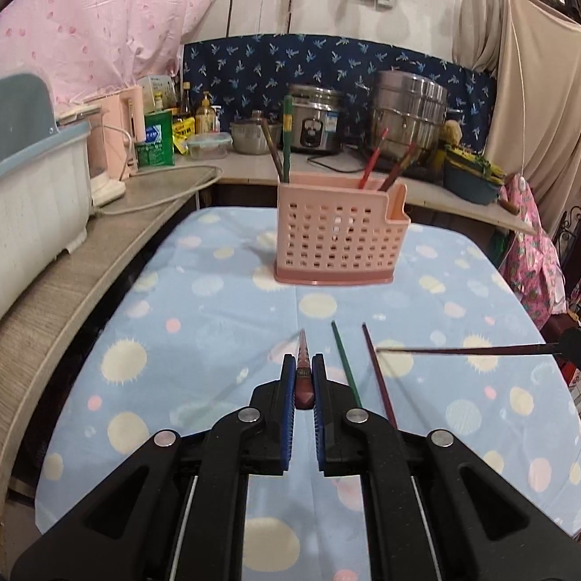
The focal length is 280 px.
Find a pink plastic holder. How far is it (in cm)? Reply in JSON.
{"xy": [341, 233], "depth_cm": 35.0}
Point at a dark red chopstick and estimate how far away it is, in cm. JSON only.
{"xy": [370, 347], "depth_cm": 31.2}
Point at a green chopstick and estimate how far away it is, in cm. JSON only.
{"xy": [286, 134], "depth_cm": 26.4}
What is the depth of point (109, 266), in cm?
29.4
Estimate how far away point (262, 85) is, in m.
0.952
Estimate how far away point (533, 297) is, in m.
0.817
